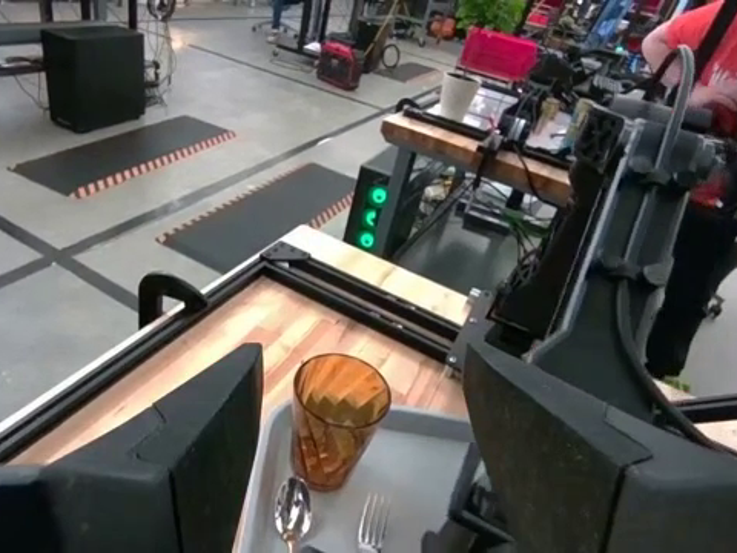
Shift needed to aim at the spoon at pixel (289,507), excluding any forward motion (millimeters)? A rough figure will do. Digits only. Count left and down as positive.
Answer:
(45, 311)
